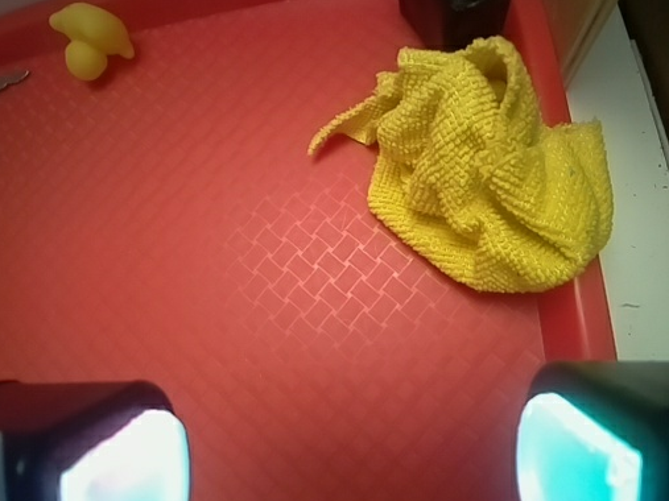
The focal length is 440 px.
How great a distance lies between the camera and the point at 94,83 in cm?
20.1

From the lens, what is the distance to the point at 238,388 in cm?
16.4

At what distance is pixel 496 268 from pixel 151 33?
0.620 ft

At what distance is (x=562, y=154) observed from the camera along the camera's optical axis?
0.400ft

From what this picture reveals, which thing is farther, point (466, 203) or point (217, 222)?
point (217, 222)

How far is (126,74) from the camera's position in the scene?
199 mm

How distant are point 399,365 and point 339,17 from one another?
0.15 metres

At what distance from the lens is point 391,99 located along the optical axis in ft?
0.49

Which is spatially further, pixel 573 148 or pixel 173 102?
pixel 173 102

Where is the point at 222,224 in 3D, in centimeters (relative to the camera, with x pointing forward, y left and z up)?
(17.8, 4.6, 1.1)

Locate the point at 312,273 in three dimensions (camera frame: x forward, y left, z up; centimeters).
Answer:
(16.9, 0.9, -0.9)

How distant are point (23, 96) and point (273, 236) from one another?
0.15 metres

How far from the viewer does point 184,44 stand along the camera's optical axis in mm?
198

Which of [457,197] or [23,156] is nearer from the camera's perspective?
[457,197]

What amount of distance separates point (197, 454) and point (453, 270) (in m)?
0.12

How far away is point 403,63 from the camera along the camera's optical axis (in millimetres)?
128

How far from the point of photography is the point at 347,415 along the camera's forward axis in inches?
6.20

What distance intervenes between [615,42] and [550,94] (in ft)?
0.17

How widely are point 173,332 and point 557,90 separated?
0.17 metres

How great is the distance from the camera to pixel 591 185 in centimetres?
12.4

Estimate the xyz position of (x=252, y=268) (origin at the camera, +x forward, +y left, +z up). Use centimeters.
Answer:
(17.2, 3.2, -0.7)
